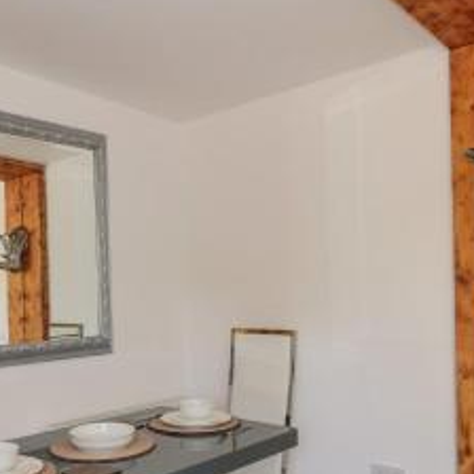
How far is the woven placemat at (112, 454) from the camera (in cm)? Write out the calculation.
Opposite edges: (49, 452), (155, 443)
Real size ≈ 34.0 cm
Apparent size = sqrt((155 - 49)^2 + (452 - 443)^2) = 106 px
Focal length ≈ 580 px
Distance = focal length * real size / apparent size = 580 * 34.0 / 106 = 186.0 cm
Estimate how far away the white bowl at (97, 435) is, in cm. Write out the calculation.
Opposite edges: (68, 438), (135, 432)
Real size ≈ 21.8 cm
Apparent size = sqrt((135 - 68)^2 + (438 - 432)^2) = 67 px
Distance = focal length * real size / apparent size = 580 * 21.8 / 67 = 188.7 cm
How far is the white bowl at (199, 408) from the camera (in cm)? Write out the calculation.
Opposite edges: (179, 408), (215, 408)
Real size ≈ 13.7 cm
Apparent size = 215 - 179 = 36 px
Distance = focal length * real size / apparent size = 580 * 13.7 / 36 = 220.7 cm
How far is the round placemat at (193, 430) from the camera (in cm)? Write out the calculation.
Opposite edges: (146, 426), (239, 426)
Real size ≈ 33.4 cm
Apparent size = 239 - 146 = 93 px
Distance = focal length * real size / apparent size = 580 * 33.4 / 93 = 208.3 cm
